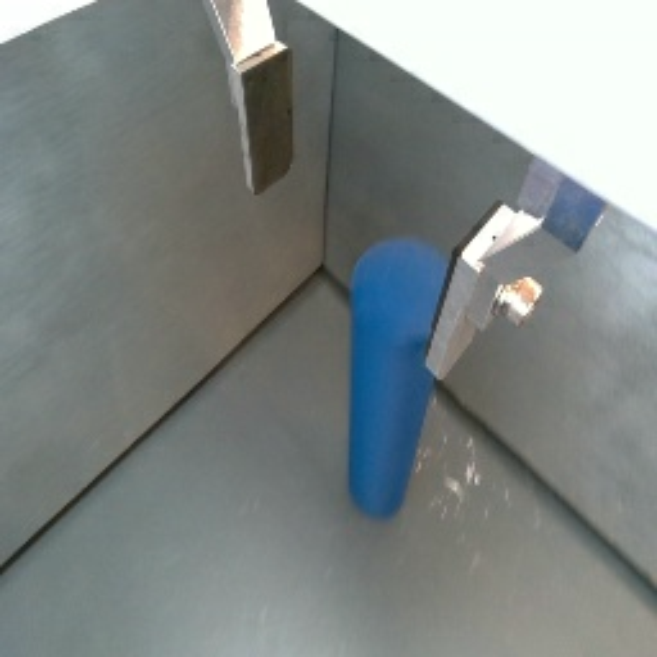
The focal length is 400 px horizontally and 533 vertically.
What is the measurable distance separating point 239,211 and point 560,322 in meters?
0.241

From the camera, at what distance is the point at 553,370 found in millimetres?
262

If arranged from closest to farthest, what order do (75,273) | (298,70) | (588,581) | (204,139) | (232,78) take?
(232,78) → (588,581) → (75,273) → (204,139) → (298,70)

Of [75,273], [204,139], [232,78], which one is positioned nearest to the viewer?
[232,78]

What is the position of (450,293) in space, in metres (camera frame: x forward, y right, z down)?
(0.114, 0.037, -0.008)

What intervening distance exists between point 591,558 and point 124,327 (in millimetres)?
331

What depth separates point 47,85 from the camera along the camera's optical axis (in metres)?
0.261

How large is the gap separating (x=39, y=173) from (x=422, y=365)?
26.1 centimetres

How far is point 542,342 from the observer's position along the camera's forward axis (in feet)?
0.871

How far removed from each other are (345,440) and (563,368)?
0.492ft

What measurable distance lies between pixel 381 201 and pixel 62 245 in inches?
9.21

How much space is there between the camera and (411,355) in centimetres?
15.3

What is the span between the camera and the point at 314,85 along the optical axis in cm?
35.2

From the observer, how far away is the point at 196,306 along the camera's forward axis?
1.019 feet

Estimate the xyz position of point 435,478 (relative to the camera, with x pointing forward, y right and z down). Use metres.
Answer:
(0.278, 0.079, 0.077)

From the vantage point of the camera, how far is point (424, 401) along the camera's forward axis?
182 mm

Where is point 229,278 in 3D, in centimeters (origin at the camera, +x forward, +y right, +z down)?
(32.2, -7.3, -3.2)

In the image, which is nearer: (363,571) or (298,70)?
(363,571)

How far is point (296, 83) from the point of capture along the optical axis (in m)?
0.344

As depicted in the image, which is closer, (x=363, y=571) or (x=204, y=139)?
(x=363, y=571)

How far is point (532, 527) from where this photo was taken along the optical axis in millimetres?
260

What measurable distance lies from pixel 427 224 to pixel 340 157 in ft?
0.314

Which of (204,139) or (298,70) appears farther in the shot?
(298,70)
